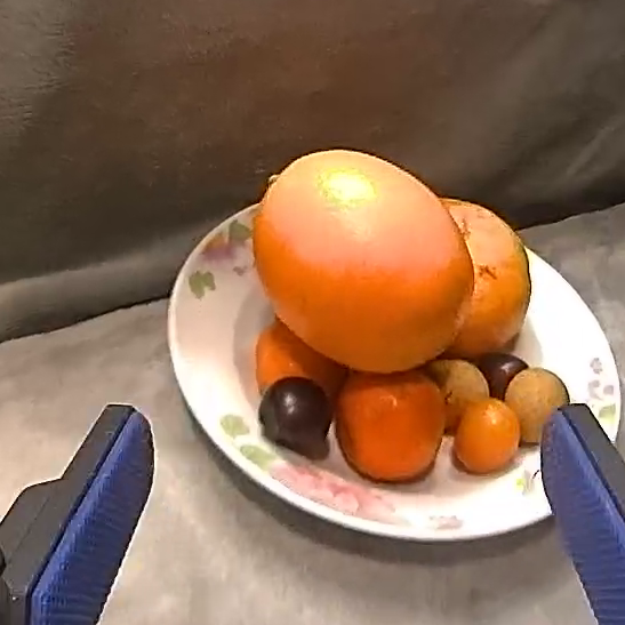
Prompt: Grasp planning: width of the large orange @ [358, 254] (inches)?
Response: ~2.8 in

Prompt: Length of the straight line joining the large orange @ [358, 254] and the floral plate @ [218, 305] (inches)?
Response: ~3.4 in

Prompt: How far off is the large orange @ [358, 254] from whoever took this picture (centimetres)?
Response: ~20.3 cm

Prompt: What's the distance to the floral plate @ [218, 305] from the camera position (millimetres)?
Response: ~267 mm

